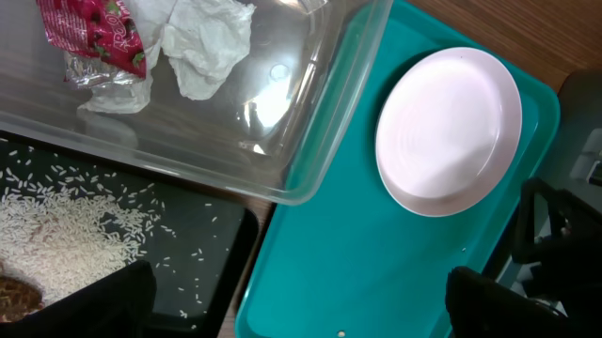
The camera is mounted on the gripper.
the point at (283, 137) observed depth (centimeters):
30.8
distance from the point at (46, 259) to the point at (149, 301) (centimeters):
26.8
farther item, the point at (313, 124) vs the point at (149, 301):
point at (313, 124)
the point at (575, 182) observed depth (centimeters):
34.9
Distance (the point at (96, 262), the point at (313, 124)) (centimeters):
25.0
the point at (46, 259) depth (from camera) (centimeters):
27.9
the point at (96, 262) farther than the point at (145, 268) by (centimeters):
20.0
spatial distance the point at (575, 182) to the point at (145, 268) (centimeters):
44.5
